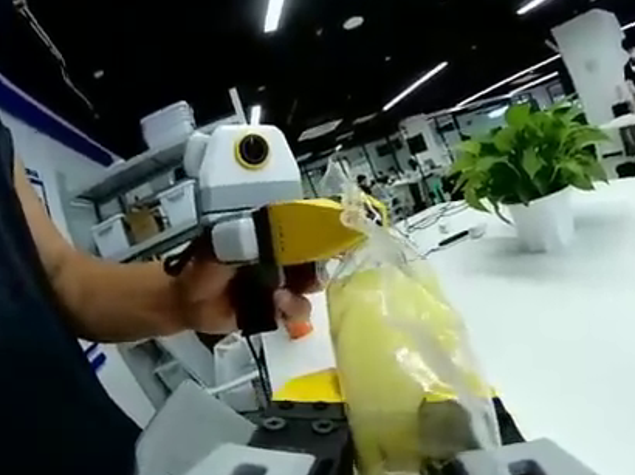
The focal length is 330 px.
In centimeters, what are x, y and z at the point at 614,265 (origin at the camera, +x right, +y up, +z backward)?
(49.5, -5.6, -38.3)

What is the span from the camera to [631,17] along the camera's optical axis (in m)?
2.446

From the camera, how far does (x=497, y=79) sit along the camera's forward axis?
14.434 feet

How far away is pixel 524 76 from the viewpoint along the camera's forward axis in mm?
4203

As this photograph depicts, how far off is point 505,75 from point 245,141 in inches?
228.64

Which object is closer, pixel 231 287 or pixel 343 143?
pixel 231 287

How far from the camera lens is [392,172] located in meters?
5.411

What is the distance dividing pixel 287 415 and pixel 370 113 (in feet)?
18.687

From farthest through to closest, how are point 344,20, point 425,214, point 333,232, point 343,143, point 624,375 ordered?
1. point 343,143
2. point 344,20
3. point 425,214
4. point 624,375
5. point 333,232

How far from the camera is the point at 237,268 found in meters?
0.229

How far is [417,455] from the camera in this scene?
2.54 inches

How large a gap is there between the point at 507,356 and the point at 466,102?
552.9 cm

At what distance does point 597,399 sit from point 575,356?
0.279ft

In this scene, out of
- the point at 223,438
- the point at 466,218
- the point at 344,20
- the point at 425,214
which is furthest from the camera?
the point at 344,20

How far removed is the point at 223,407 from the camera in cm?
38.8

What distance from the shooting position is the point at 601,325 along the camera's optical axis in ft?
0.966

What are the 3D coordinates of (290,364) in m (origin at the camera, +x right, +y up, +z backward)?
(-0.067, -0.273, -0.671)

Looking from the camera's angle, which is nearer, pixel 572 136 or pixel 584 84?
pixel 572 136

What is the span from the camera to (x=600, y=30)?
2784 mm

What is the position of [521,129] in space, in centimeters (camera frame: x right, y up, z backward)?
(37.7, 20.8, -50.4)

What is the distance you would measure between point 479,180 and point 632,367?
19.82 inches

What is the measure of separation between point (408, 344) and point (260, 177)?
168 millimetres

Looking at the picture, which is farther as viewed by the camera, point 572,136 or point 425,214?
point 425,214
